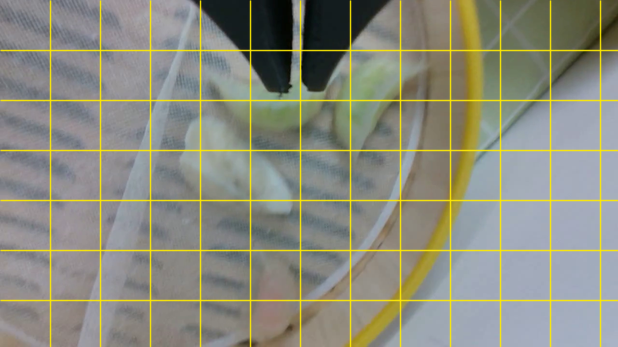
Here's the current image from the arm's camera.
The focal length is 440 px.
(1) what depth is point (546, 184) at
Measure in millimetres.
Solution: Around 181 millimetres
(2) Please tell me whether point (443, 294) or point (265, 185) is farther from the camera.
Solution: Point (265, 185)
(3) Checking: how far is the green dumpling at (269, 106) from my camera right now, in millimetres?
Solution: Around 204 millimetres
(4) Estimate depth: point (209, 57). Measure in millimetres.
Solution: Around 198 millimetres
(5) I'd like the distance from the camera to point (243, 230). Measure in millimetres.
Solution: Around 215 millimetres
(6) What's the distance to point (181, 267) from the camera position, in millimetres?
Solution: Around 212 millimetres
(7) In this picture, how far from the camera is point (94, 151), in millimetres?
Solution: Around 197 millimetres
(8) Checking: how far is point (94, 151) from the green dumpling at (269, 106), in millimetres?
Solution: Around 82 millimetres
